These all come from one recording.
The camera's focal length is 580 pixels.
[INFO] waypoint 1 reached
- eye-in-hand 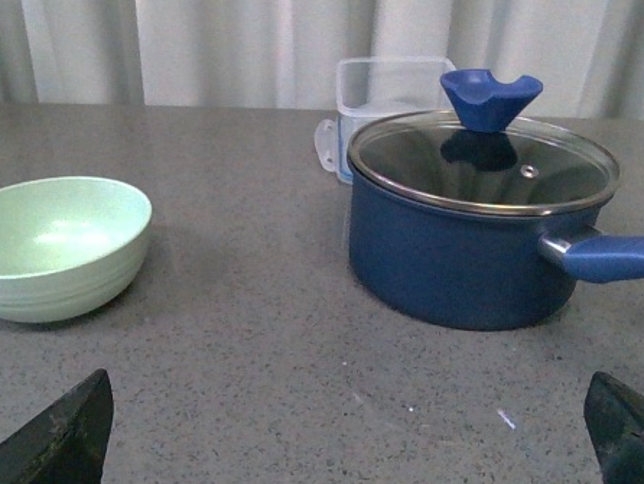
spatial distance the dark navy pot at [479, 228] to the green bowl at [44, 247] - 30.6 centimeters
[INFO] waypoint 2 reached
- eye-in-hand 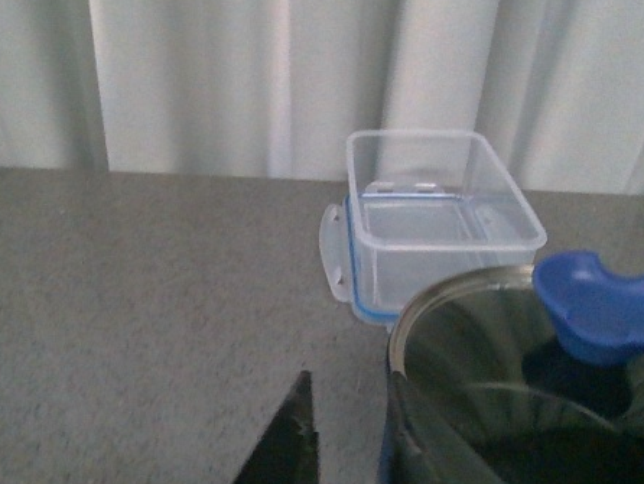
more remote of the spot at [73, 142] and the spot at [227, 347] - The spot at [73, 142]
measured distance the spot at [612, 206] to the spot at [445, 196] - 18.0 centimeters
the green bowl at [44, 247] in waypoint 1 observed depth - 41.4 centimeters
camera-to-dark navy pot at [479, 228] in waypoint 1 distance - 32.1 centimeters
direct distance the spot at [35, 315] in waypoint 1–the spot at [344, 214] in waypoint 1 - 26.6 centimeters
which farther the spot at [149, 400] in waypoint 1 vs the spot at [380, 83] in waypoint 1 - The spot at [380, 83] in waypoint 1
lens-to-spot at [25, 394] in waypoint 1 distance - 30.4 centimeters
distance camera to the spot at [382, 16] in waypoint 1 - 71.7 centimeters
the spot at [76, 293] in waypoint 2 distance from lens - 44.8 centimeters
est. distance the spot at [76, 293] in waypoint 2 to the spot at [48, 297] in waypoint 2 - 2.1 centimeters
